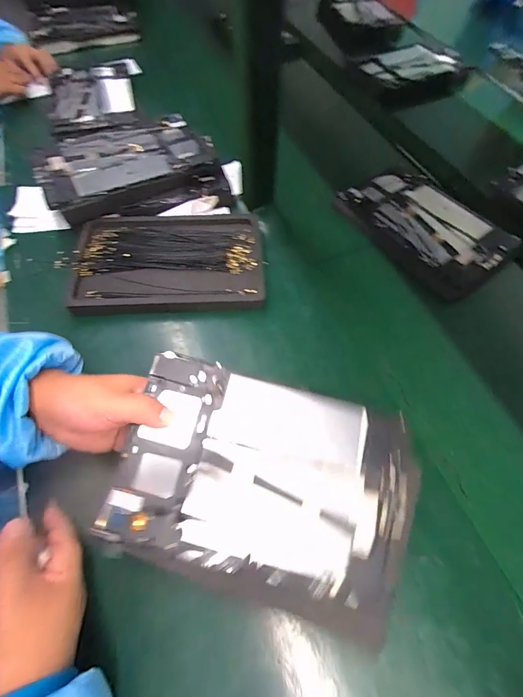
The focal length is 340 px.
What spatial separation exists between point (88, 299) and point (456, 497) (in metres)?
0.455

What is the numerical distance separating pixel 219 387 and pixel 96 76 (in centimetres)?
75.4

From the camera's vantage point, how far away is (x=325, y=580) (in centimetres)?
27.0

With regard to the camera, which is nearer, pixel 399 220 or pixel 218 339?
pixel 218 339

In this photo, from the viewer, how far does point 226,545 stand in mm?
265

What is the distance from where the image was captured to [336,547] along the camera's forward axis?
0.279 m

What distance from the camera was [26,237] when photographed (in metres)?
0.486

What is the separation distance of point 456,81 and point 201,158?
0.651 m

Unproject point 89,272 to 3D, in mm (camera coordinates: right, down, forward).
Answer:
(-224, -99, 442)

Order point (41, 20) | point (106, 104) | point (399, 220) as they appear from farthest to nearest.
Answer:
point (41, 20) → point (106, 104) → point (399, 220)

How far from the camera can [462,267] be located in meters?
0.476

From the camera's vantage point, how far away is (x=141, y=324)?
44.0 centimetres

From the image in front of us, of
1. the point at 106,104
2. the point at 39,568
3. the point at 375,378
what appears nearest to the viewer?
the point at 39,568

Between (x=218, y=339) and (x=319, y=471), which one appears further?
(x=218, y=339)

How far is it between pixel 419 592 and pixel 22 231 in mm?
658

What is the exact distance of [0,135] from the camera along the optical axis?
2.006ft

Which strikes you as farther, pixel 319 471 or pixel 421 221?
pixel 421 221

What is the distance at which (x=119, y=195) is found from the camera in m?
0.475

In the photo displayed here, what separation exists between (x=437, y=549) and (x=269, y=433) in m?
0.192

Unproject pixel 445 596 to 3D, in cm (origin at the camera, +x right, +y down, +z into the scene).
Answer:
(16.3, 21.9, 30.2)

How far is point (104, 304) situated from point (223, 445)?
247 mm

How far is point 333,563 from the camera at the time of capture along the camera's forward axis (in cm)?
27.5

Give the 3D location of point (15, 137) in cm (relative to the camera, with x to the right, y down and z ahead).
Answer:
(-44.9, -38.5, 61.7)
